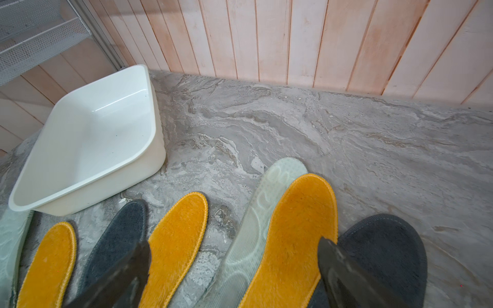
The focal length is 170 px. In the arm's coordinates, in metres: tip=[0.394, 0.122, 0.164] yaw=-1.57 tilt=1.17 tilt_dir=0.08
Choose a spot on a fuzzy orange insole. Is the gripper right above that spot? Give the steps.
Fuzzy orange insole: at (175, 240)
Where the gripper would land: (260, 281)
Offset right in the picture ≈ -0.119 m
Offset up in the picture ≈ 0.047 m
Picture right, in the arm's axes = (cos(yaw), sin(yaw)) = (cos(-1.57), sin(-1.57)) = (0.001, -1.000)
Picture up, in the arm's axes = (-sin(yaw), cos(yaw)) = (1.000, 0.001)
Move = offset right × picture right + offset up × picture up = -0.119 × (0.001, -1.000) + 0.047 × (1.000, 0.001) = (0.047, 0.119) m
New position = tip + move = (0.394, 0.122) + (0.047, 0.119) = (0.441, 0.241) m
Distance to move = √(0.047² + 0.119²) = 0.128 m
Lined up (within 0.02 m)? 0.128 ≥ 0.02, so no
